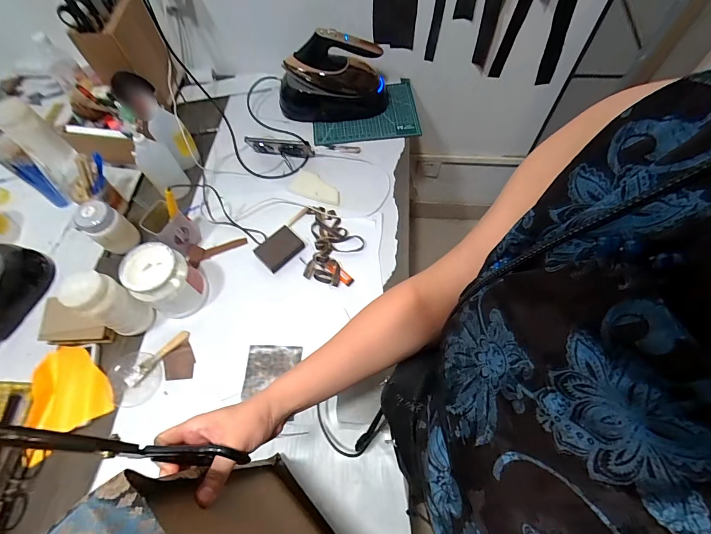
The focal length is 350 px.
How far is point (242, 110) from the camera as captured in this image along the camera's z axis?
952 mm

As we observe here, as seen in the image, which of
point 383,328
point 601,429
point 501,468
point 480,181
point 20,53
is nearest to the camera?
point 601,429

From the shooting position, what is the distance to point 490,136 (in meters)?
1.250

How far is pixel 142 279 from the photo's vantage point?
0.684 metres

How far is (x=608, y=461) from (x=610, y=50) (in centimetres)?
115.1

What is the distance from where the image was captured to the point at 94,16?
80.7cm

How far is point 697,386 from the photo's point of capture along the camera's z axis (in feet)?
0.422

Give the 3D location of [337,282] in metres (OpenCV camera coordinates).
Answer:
(-0.039, 0.034, 0.768)

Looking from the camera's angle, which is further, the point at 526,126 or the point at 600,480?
the point at 526,126

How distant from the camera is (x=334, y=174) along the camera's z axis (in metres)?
0.920

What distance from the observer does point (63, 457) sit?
0.663 meters

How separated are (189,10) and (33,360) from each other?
0.900 meters

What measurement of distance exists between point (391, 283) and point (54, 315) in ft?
2.273

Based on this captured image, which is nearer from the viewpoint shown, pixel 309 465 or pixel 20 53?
pixel 309 465

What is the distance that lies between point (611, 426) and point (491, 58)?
111.2 centimetres

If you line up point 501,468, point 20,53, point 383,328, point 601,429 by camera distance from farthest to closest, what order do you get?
point 20,53 → point 383,328 → point 501,468 → point 601,429

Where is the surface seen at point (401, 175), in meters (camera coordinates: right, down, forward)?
(0.121, -0.239, 0.910)

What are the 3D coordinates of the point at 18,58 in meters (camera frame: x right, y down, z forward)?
(-0.999, -0.618, 1.032)

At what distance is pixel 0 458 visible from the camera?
0.611 m

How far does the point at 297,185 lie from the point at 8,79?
989mm

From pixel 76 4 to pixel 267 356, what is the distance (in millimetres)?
897

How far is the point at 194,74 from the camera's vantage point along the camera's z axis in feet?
3.304

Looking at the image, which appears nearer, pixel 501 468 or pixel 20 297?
pixel 501 468
